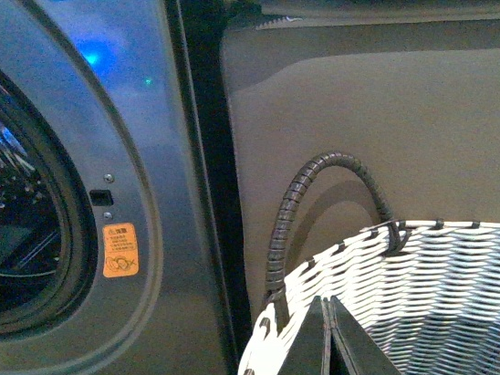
**Question:** Would the gripper have to move left or right to meet the basket at (450, 301)?
**Answer:** right

**Question:** How much approach distance remains between the fingertips and the basket at (450, 301)?
**Answer:** 20.7cm

